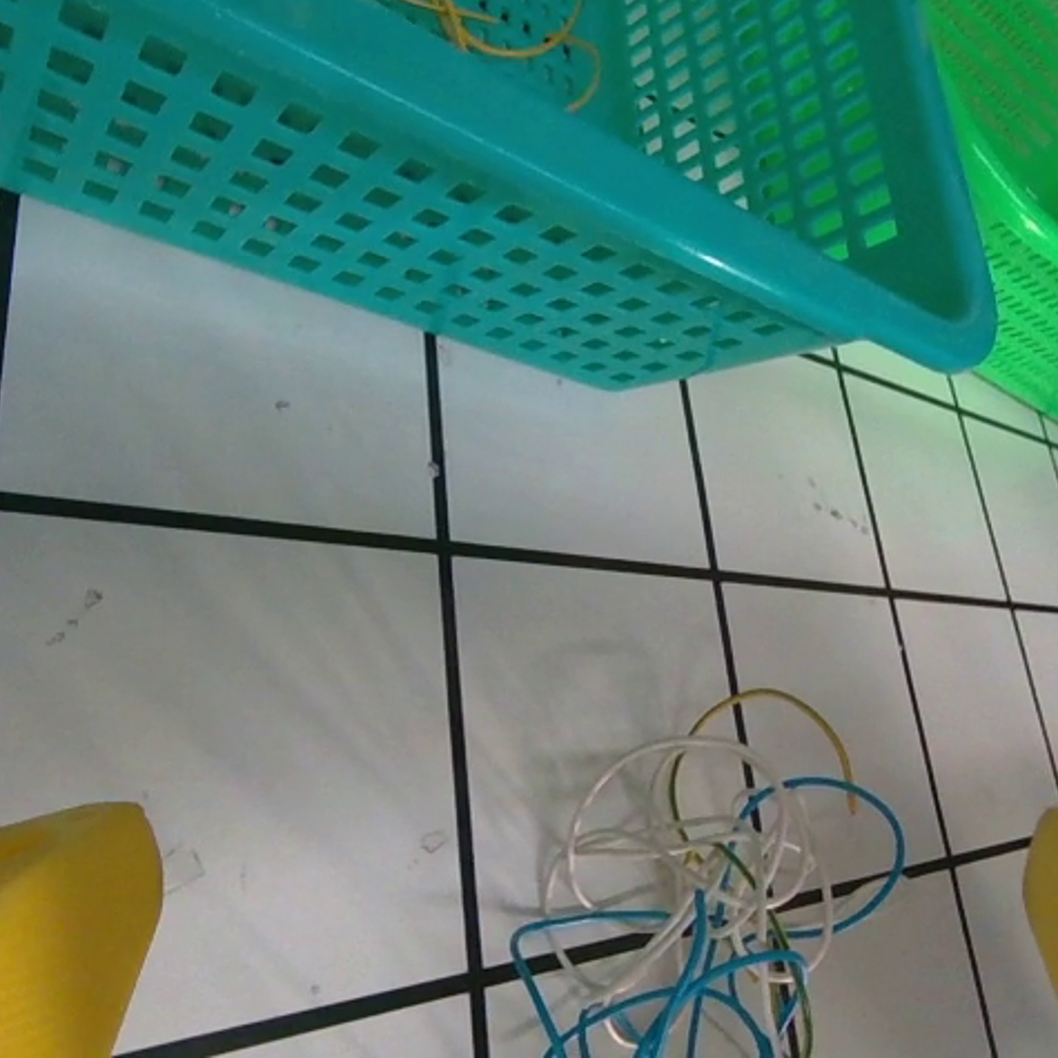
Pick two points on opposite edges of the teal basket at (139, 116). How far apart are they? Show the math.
Physical size ≈ 22.2 cm
Opposite edges: (18, 189), (963, 189)
Size in the image = 963 - 18 = 945 px
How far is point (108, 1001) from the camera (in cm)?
8.6
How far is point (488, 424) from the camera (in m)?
0.24
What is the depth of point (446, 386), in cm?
23.9
